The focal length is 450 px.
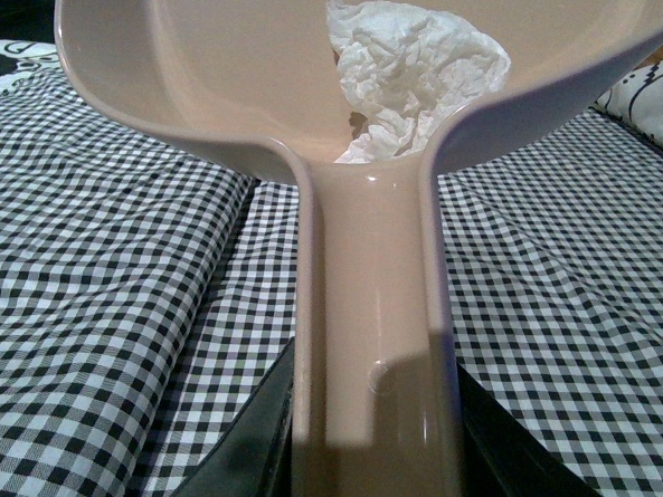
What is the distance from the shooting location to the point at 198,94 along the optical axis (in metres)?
0.191

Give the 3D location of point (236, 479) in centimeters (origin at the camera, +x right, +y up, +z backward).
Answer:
(-1.3, -3.2, -6.1)

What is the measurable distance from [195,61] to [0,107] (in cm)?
76.7

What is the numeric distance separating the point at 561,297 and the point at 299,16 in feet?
1.596

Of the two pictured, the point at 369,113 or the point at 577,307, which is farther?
the point at 577,307

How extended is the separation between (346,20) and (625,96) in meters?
1.022

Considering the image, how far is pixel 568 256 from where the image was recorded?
60.7 centimetres

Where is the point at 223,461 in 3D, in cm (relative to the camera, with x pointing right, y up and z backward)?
(-1.6, -3.1, -6.3)

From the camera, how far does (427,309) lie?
79 mm

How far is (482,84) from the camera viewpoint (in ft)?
0.474

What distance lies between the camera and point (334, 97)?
0.572 ft

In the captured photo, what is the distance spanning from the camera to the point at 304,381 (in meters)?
0.075

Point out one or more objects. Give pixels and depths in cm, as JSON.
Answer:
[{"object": "trash", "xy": [413, 75], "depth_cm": 14.8}, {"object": "dustpan", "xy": [246, 75], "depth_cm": 19.1}]

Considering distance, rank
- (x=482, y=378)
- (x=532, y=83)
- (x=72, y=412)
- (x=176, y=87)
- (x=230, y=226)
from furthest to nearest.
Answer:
(x=230, y=226)
(x=482, y=378)
(x=72, y=412)
(x=176, y=87)
(x=532, y=83)

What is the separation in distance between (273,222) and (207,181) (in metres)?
0.113

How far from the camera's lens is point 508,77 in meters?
0.149

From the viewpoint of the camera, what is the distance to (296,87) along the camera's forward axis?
7.20 inches

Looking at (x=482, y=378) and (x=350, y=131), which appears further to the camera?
(x=482, y=378)
